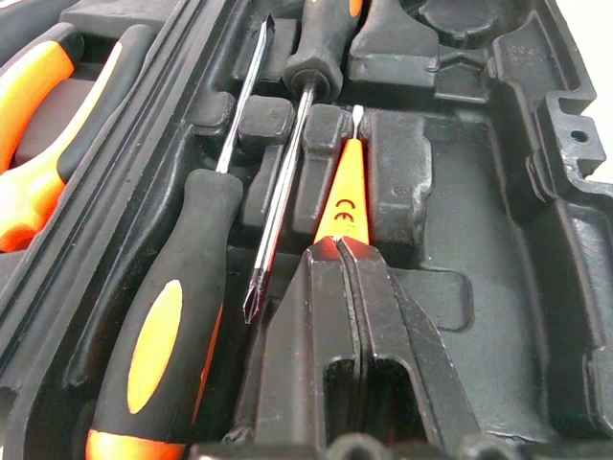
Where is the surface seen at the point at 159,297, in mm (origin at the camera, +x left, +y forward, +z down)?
(35, 90, 15)

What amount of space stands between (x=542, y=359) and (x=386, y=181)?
0.06m

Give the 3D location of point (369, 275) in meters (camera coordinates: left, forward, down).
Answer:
(-0.016, 0.098, 0.011)

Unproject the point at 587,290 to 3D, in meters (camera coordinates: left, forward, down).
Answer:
(-0.071, 0.094, 0.015)

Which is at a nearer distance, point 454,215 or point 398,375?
point 398,375

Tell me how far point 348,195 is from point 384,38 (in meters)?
0.07

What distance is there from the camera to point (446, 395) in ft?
0.19

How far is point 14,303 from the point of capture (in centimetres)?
8.8

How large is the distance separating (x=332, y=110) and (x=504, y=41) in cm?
8.0

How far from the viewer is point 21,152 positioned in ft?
0.40

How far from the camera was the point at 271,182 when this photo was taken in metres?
0.12

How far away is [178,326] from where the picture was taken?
0.09 m

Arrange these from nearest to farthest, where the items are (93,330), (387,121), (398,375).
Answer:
(398,375), (93,330), (387,121)

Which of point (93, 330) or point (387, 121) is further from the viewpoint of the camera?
point (387, 121)

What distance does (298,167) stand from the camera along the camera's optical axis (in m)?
0.12

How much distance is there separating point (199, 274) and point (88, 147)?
5.8 centimetres

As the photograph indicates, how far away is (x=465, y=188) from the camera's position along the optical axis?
131mm

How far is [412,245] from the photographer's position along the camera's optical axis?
106mm

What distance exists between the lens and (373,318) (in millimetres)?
71

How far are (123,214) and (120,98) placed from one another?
49mm

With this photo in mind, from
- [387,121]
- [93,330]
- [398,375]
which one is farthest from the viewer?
[387,121]

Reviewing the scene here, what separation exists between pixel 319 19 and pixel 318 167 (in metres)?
0.07

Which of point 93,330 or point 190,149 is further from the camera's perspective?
point 190,149
